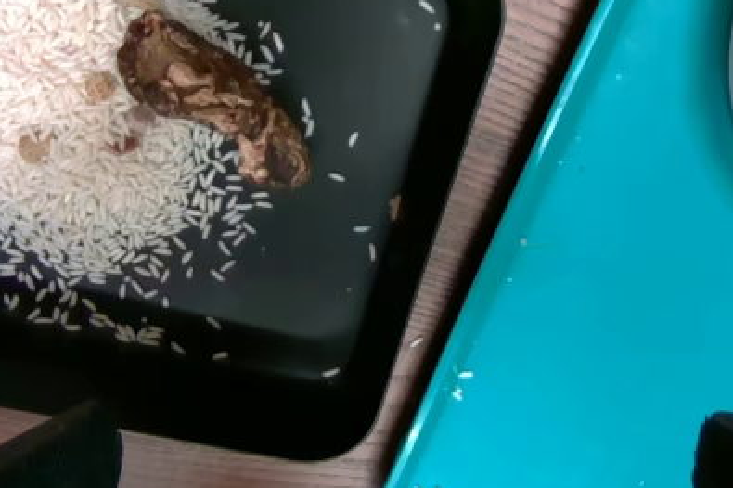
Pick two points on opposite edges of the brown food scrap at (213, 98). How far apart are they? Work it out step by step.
Real size ≈ 7.1 cm
Opposite edges: (127, 35), (311, 170)
Size in pixels = √((311 - 127)² + (170 - 35)²) = 228 px
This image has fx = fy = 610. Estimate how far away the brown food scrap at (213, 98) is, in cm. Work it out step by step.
Depth = focal length · real size / size in pixels = 610 · 7.1 / 228 = 19.0 cm
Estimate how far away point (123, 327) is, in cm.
23.7
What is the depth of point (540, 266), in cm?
24.6
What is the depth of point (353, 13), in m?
0.210
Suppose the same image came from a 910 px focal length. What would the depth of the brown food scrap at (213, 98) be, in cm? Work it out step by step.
Depth = focal length · real size / size in pixels = 910 · 7.1 / 228 = 28.3 cm
